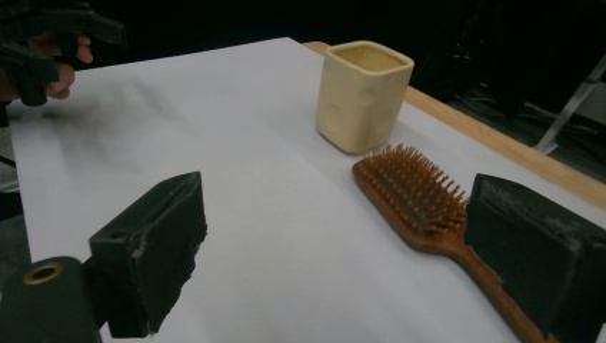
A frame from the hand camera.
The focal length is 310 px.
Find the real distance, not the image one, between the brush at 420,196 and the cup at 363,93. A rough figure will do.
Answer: 0.12 m
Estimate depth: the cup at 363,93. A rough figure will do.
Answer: 0.32 m
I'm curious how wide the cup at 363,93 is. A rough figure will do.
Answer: 0.10 m
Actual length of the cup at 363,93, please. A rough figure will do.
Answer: 0.14 m
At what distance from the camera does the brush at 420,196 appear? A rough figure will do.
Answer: 0.30 m
